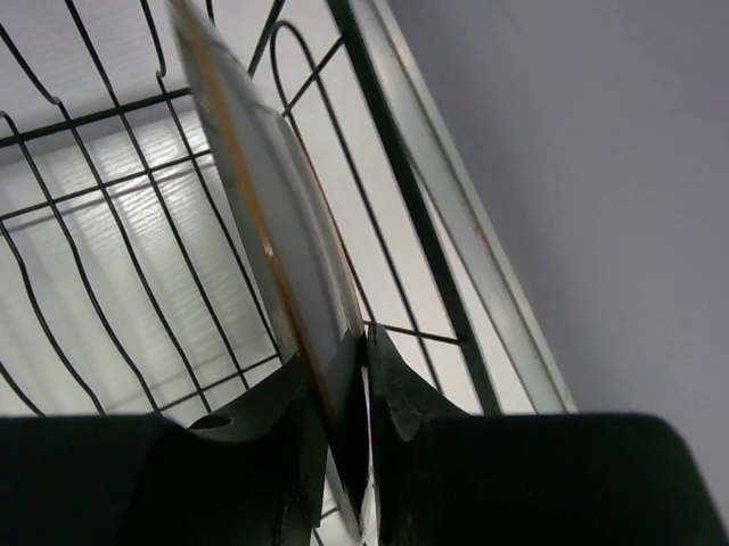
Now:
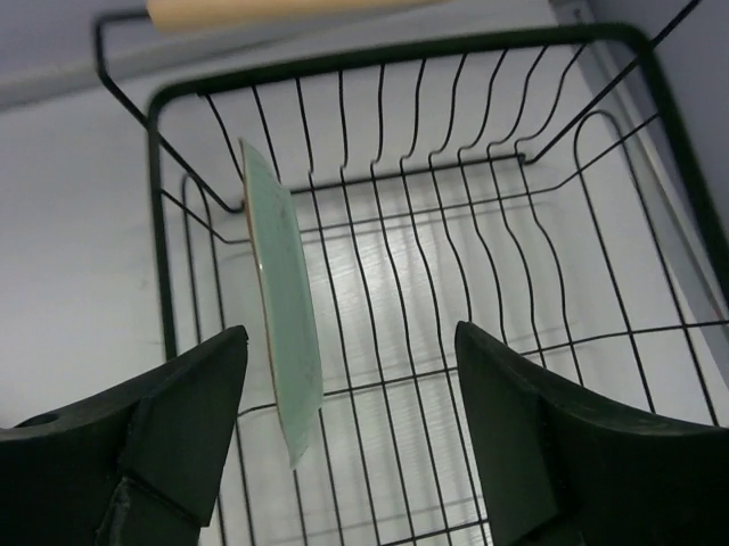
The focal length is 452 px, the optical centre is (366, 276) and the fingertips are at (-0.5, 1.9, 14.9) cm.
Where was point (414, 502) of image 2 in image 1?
out of view
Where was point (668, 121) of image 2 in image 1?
[353, 51]
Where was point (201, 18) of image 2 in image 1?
out of view
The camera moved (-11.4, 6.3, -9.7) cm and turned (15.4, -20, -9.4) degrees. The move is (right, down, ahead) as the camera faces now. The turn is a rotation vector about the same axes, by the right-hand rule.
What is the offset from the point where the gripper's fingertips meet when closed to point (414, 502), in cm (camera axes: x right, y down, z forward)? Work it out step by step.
Match in image 1: out of view, so can't triangulate
Depth ≈ 34.6 cm
Right of the camera ≈ 3.7 cm
Down from the camera ≈ 17.5 cm
From the fingertips = (right, down, depth) − fingertips = (3.7, 17.5, 34.6) − (-0.5, 1.9, 14.9) = (4.2, 15.6, 19.7) cm
Is that point where the fingertips would close? no
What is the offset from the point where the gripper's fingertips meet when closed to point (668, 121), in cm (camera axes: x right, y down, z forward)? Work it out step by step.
Match in image 1: (353, 51)
Lens distortion: small
Without the rotation = (353, 51) rotated by (-15.4, 20, 9.4) degrees = (537, 193)
Disparity in x = 537 − 668 = -131 px
Pixels from centre = 537 − 366 = 171 px
Depth = (focal length × move right − pixels from centre × move ahead) / disparity = (452 × (-11.4) − 171 × (-9.7)) / (-131) = (-5152.8 − (-1658.7)) / (-131) = -3494.1 / (-131) = 26.7 cm
Right of the camera ≈ 18.1 cm
Down from the camera ≈ -9.3 cm
From the fingertips = (right, down, depth) − fingertips = (18.1, -9.3, 26.7) − (-0.5, 1.9, 14.9) = (18.6, -11.2, 11.8) cm
Is that point where the fingertips would close? no
